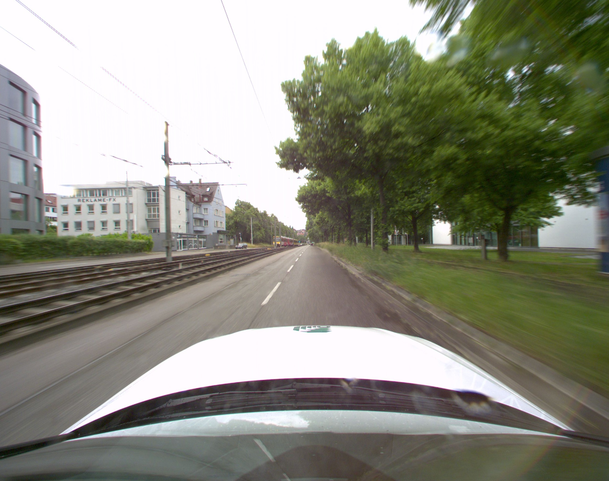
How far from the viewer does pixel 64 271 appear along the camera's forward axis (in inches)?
487

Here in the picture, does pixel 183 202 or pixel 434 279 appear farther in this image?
pixel 183 202

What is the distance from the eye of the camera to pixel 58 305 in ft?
18.7

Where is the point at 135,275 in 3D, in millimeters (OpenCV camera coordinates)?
(-7991, 1650, 10530)

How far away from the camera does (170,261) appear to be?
1748cm

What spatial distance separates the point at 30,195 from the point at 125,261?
51.3 ft

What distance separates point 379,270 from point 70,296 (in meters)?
9.07

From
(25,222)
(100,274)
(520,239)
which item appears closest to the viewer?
(100,274)

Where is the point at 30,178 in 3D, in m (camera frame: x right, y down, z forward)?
(-29.05, -6.24, 23.79)

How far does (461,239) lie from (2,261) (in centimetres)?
6132

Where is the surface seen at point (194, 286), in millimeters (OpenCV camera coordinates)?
(-3851, 1593, 7711)

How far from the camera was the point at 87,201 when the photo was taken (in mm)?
42422

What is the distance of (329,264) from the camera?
14617 millimetres

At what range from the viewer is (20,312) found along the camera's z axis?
16.7 ft

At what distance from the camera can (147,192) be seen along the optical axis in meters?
45.0

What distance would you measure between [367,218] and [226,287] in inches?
1017

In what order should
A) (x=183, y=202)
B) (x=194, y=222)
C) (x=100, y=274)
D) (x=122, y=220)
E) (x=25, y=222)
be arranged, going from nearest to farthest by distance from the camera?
(x=100, y=274)
(x=25, y=222)
(x=122, y=220)
(x=183, y=202)
(x=194, y=222)

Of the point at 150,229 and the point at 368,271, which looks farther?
the point at 150,229

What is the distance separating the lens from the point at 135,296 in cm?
639

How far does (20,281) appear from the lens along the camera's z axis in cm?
934

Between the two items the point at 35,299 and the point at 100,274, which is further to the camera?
the point at 100,274

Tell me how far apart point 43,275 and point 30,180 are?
2139 cm

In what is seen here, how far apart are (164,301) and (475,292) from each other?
705 cm
